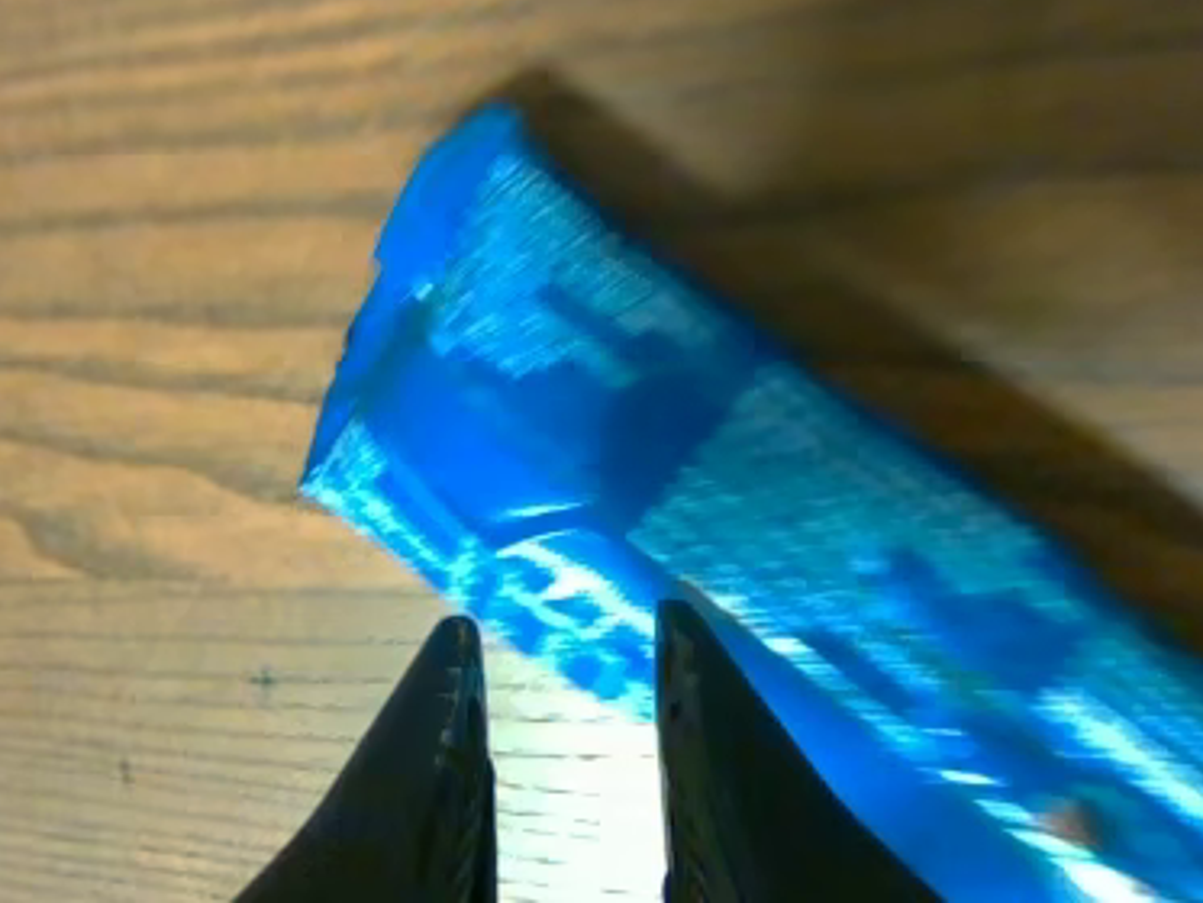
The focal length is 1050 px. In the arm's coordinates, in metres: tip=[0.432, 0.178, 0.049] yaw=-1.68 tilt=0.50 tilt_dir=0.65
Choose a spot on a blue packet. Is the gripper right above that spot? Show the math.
Blue packet: pixel (807, 514)
Going straight down, the gripper lands at: (624, 603)
Gap right in the image: about 0.020 m
Gap up in the image: about 0.011 m
Image right, in the arm's axes = (cos(yaw), sin(yaw)) = (cos(-1.68), sin(-1.68)) = (-0.109, -0.994)
Image up, in the arm's axes = (-sin(yaw), cos(yaw)) = (0.994, -0.109)
Move = gap right * image right + gap up * image up = 0.020 * (-0.109, -0.994) + 0.011 * (0.994, -0.109) = (0.009, -0.021) m
Goal = tip + move = (0.432, 0.178) + (0.009, -0.021) = (0.441, 0.157) m
Length of the move = sqrt(0.009^2 + (-0.021)^2) = 0.023 m
Lined up (within 0.02 m)? 0.023 >= 0.02, so no
